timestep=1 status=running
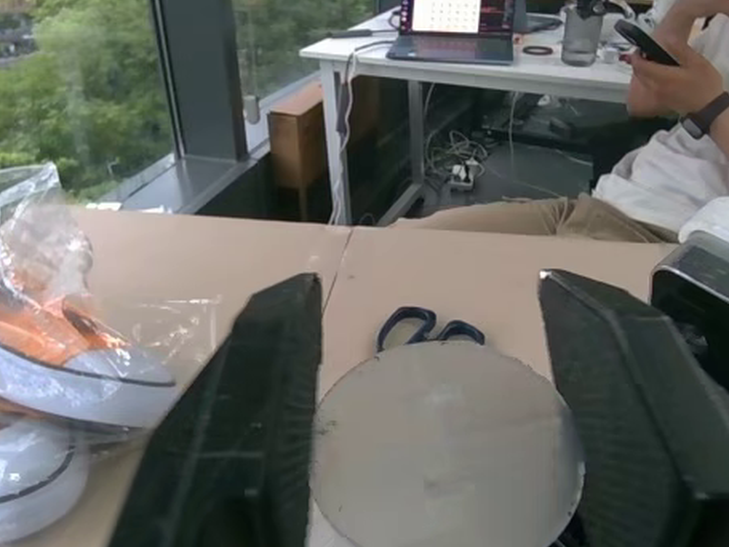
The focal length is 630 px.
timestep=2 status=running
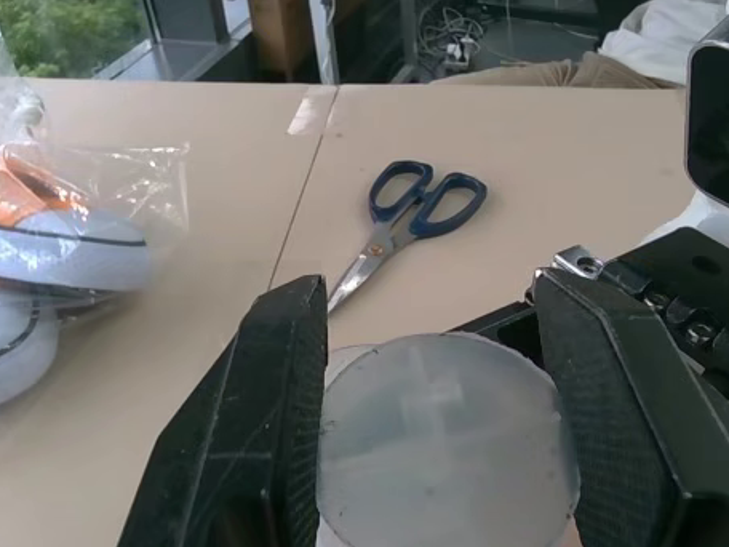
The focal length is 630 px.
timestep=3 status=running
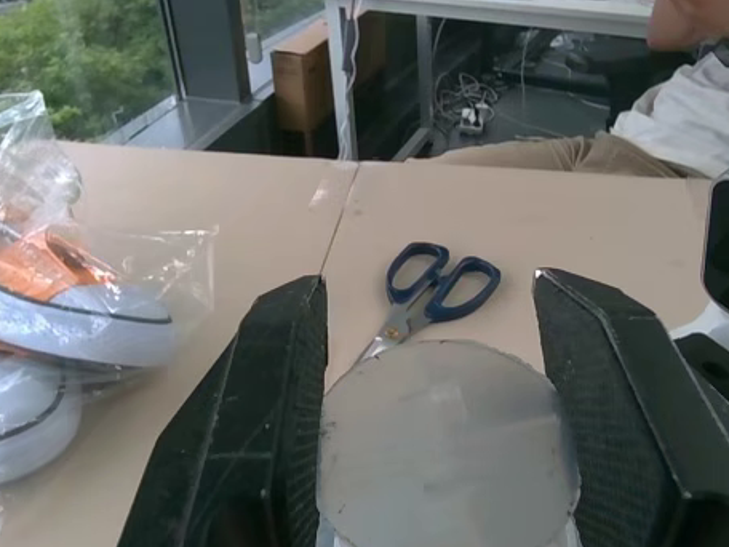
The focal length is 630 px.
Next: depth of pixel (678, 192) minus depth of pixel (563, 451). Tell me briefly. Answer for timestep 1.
Pixel (678, 192) sits 865 mm further back.

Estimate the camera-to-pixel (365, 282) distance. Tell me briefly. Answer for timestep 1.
The depth is 588 mm.

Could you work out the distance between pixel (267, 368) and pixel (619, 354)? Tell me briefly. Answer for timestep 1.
Just about 42 mm.

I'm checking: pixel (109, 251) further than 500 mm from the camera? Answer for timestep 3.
no

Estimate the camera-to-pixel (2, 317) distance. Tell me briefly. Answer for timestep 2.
Roughly 323 mm.

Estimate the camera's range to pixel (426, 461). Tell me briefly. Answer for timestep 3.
Looks like 91 mm.

